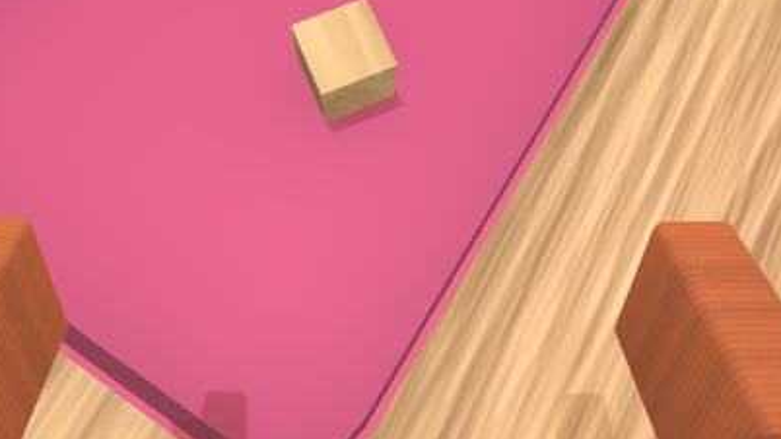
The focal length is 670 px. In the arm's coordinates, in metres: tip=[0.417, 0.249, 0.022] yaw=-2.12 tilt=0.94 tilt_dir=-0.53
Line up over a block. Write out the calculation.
Block: pixel (344, 59)
Spot straight below the gripper: (352, 317)
Offset right in the image: about -0.002 m
Offset up in the image: about 0.068 m
Image right, in the arm's axes = (cos(yaw), sin(yaw)) = (cos(-2.12), sin(-2.12)) = (-0.522, -0.853)
Image up, in the arm's axes = (-sin(yaw), cos(yaw)) = (0.853, -0.522)
Move = offset right * image right + offset up * image up = -0.002 * (-0.522, -0.853) + 0.068 * (0.853, -0.522) = (0.059, -0.034) m
New position = tip + move = (0.417, 0.249) + (0.059, -0.034) = (0.476, 0.215) m
Distance to move = sqrt(0.059^2 + (-0.034)^2) = 0.068 m
Lined up to begin with (within 0.02 m)? 0.068 >= 0.02, so no
